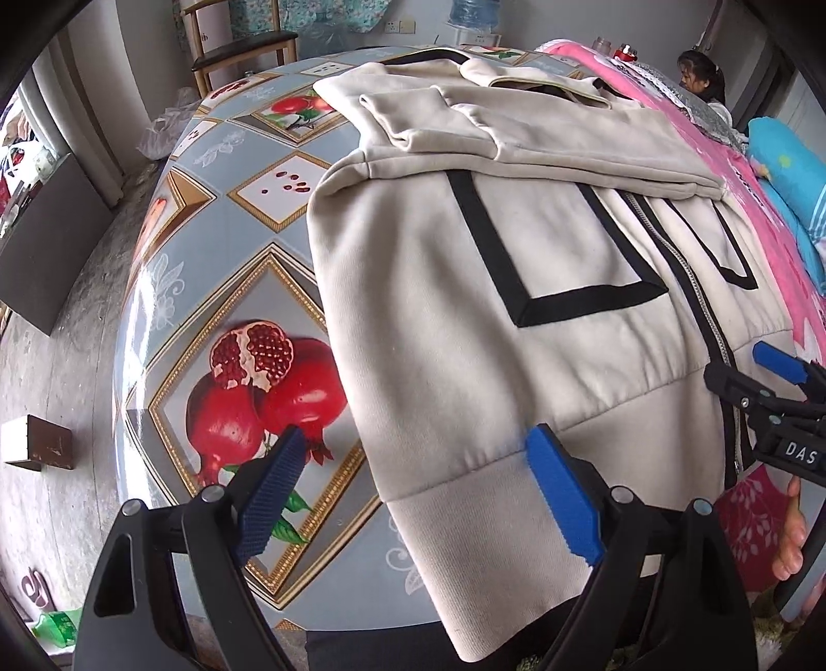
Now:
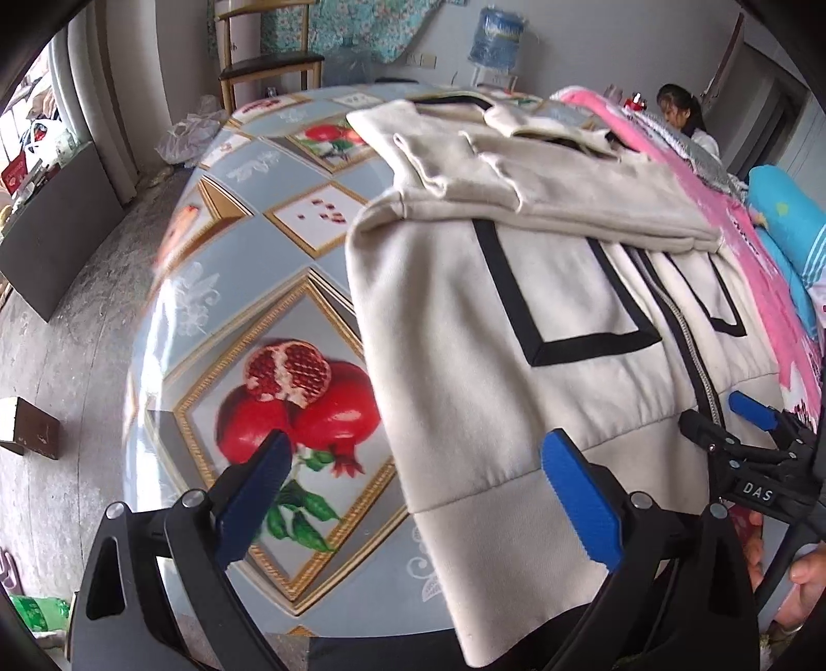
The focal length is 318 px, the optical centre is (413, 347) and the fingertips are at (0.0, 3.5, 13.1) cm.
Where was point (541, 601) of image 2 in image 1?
[539, 589]
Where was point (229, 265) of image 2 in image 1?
[194, 252]
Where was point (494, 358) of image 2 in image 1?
[472, 322]
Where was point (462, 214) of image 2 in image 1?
[433, 167]
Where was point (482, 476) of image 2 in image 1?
[459, 459]
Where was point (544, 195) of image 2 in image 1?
[526, 142]
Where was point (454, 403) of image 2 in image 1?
[425, 377]
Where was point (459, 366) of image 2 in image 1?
[431, 333]
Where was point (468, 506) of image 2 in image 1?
[444, 493]
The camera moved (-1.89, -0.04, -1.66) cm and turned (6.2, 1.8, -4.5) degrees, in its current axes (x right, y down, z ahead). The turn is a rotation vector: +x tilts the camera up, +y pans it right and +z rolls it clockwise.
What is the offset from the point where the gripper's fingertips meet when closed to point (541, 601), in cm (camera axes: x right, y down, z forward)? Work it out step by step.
Same point in image 1: (539, 589)
Lens distortion: too large to triangulate
Depth ≈ 10.3 cm
Right of the camera ≈ 6.0 cm
Down from the camera ≈ 11.8 cm
From the fingertips = (right, down, depth) - fingertips = (6.0, 11.8, 10.3) - (0.0, 3.5, 13.1) = (6.0, 8.3, -2.8) cm
Would closing now pinch that exact spot? no
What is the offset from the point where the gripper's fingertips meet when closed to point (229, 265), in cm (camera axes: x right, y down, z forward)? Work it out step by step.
Same point in image 1: (194, 252)
Lens distortion: too large to triangulate
Depth ≈ 17.8 cm
Right of the camera ≈ -12.0 cm
Down from the camera ≈ -5.4 cm
From the fingertips = (right, down, depth) - fingertips = (-12.0, -5.4, 17.8) - (0.0, 3.5, 13.1) = (-12.0, -8.9, 4.7) cm
Would closing now pinch that exact spot? no
